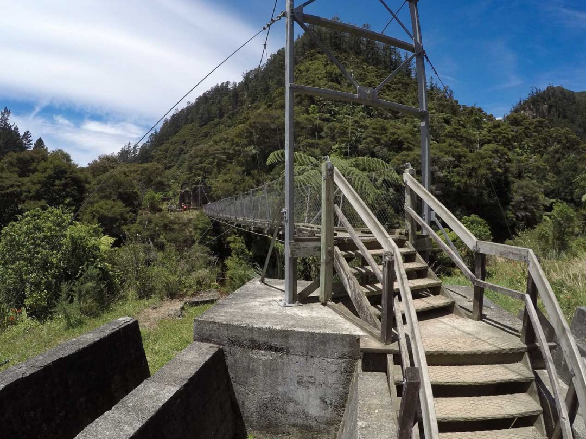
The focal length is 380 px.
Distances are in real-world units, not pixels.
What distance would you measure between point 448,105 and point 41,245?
32.3m

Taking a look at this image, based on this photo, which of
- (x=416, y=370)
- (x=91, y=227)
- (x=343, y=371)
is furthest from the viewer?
(x=91, y=227)

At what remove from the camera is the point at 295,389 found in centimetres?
354

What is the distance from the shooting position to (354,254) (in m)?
4.30

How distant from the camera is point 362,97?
4292mm

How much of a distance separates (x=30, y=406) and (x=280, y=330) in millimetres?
2107

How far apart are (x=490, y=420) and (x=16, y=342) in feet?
24.8

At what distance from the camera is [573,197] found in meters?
28.9

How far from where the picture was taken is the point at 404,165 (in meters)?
4.74

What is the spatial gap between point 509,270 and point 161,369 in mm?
8216

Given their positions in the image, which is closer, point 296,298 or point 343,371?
point 343,371

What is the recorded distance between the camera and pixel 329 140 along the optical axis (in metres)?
20.2

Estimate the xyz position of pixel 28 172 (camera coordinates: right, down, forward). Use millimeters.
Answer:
(-17606, -3149, 25451)

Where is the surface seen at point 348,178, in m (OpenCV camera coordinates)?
(1.46, -1.09, 10.02)

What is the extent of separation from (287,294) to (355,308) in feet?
2.86

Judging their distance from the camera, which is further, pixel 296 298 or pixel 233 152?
pixel 233 152

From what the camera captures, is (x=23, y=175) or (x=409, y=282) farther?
(x=23, y=175)

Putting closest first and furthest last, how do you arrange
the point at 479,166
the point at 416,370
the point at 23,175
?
the point at 416,370
the point at 479,166
the point at 23,175

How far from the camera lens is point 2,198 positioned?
74.5 ft

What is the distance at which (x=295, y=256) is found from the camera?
4.25 metres

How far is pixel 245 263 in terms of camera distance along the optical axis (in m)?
13.2

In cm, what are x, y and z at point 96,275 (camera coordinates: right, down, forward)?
(-514, 147, 992)

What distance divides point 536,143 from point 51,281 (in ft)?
155
